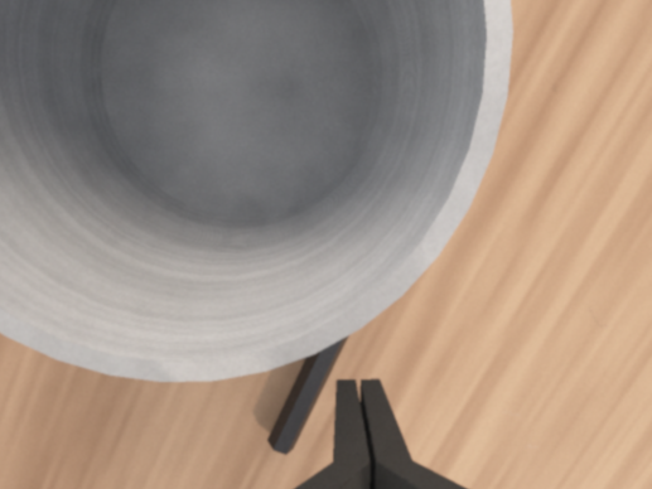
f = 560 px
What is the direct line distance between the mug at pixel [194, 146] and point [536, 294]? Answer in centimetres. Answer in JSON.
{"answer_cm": 11.4}
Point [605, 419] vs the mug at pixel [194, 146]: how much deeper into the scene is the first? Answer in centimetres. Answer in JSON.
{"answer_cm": 3.5}
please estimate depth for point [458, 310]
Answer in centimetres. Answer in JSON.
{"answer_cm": 18.0}
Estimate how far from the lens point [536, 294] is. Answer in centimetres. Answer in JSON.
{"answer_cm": 18.0}
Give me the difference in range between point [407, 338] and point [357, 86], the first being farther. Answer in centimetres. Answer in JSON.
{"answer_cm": 2.5}
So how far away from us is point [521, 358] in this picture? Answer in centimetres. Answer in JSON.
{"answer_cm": 18.6}
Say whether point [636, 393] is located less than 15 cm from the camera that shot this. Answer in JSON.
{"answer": false}
